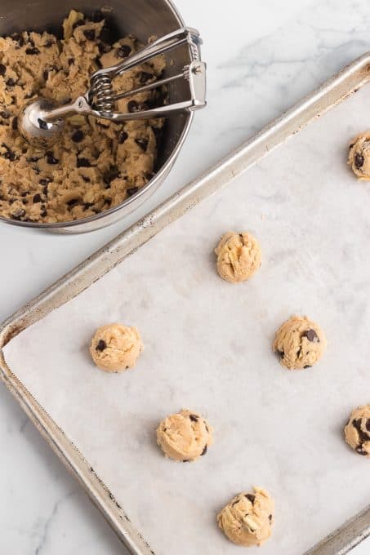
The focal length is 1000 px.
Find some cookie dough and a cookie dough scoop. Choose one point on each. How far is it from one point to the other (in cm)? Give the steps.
Cookie dough: at (247, 518), depth ≈ 84.3 cm
Cookie dough scoop: at (106, 99), depth ≈ 79.6 cm
Gap across the image ≈ 36.2 cm
Depth gap = 84.3 - 79.6 = 4.7 cm
Straight-line distance = sqrt(gap across the image^2 + depth gap^2) = sqrt(36.2^2 + 4.7^2) = 36.5 cm
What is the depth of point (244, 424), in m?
0.879
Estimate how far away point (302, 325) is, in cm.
86.9
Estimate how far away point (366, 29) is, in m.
0.918
